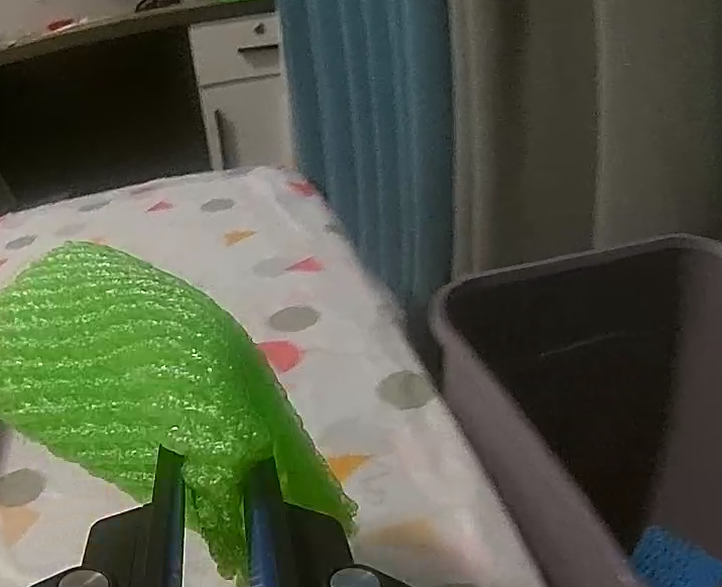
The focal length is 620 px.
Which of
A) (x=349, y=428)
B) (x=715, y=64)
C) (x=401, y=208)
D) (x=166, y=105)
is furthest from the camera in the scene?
(x=166, y=105)

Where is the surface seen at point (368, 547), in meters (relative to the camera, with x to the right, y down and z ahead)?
(0.006, 0.103, 0.242)

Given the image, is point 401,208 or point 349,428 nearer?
point 349,428

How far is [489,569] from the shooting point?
231 millimetres

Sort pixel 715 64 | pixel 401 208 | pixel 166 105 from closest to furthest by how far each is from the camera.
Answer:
pixel 715 64
pixel 401 208
pixel 166 105

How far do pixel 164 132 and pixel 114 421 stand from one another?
59.55 inches

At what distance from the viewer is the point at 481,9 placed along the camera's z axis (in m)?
0.447

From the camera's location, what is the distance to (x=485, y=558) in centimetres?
23.5

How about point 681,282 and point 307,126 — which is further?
point 307,126

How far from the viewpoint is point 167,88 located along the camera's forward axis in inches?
56.09

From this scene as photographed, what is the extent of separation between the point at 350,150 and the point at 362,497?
830mm

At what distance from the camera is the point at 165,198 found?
0.611 meters

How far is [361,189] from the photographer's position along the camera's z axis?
39.15 inches

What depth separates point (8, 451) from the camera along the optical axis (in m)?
0.290

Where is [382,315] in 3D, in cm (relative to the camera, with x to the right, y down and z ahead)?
(1.4, 1.4, 40.0)

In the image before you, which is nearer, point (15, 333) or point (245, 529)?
point (245, 529)

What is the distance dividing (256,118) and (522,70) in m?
1.053

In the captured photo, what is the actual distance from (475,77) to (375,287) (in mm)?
195

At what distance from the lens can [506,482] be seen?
0.270 meters

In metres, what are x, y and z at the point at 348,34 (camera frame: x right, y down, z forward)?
(-0.005, -0.387, 0.889)

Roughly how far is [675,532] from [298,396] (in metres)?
0.346

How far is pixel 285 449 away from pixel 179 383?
0.074 feet

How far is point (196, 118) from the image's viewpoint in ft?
4.748
